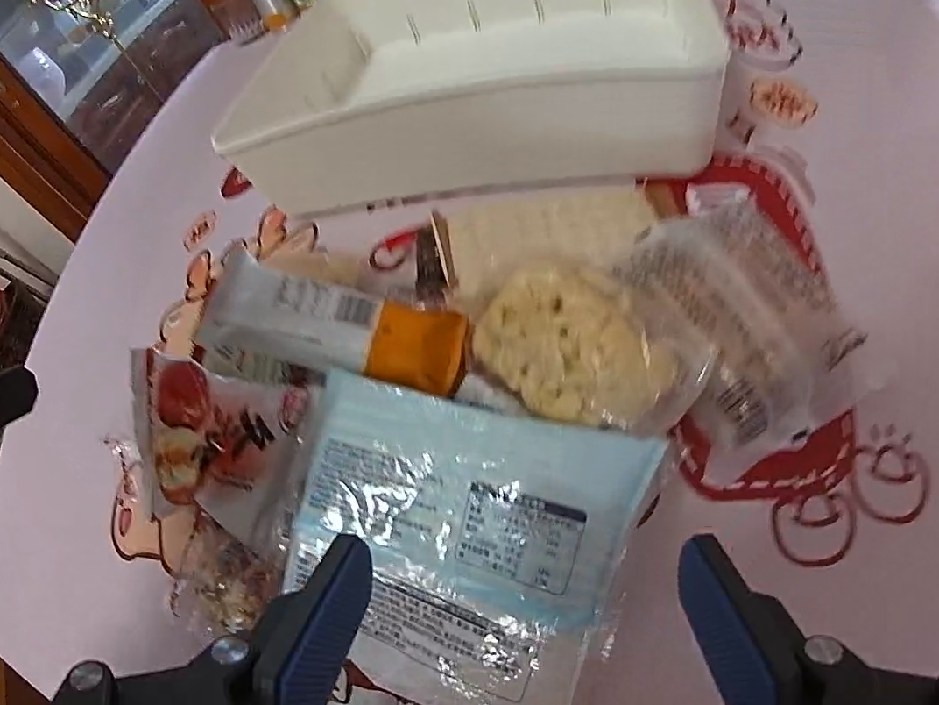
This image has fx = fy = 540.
Turn the image a quarter turn counterclockwise. Which of the pale blue foil packet located at (x=471, y=534) or the orange-ended wrapped bar would then be further left? the orange-ended wrapped bar
Moving your eyes upward from the bottom of the picture, which do you hit first: the pale blue foil packet located at (x=471, y=534) or the orange-ended wrapped bar? the pale blue foil packet
